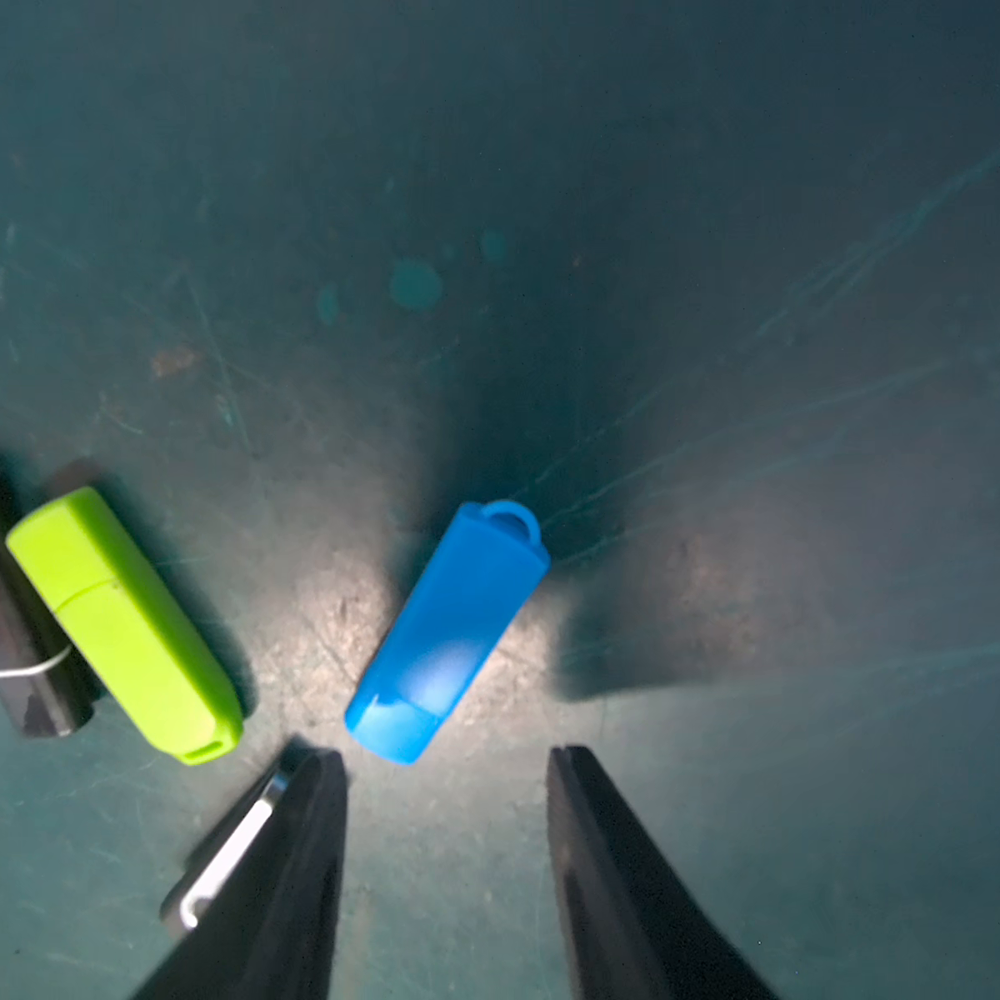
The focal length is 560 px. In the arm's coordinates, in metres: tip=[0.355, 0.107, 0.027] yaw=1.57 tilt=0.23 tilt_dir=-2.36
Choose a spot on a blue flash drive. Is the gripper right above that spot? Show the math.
Blue flash drive: at (446, 632)
Spot straight below the gripper: (447, 742)
Gap right in the image ≈ 0.000 m
Gap up in the image ≈ 0.022 m
Image right, in the arm's axes = (cos(yaw), sin(yaw)) = (cos(1.57), sin(1.57)) = (0.001, 1.000)
Image up, in the arm's axes = (-sin(yaw), cos(yaw)) = (-1.000, 0.001)
Move = gap right · image right + gap up · image up = 0.000 · (0.001, 1.000) + 0.022 · (-1.000, 0.001) = (-0.022, 0.000) m
Goal = tip + move = (0.355, 0.107) + (-0.022, 0.000) = (0.333, 0.107) m
Distance to move = √((-0.022)² + 0.000²) = 0.022 m
Lined up (within 0.02 m)? 0.022 ≥ 0.02, so no
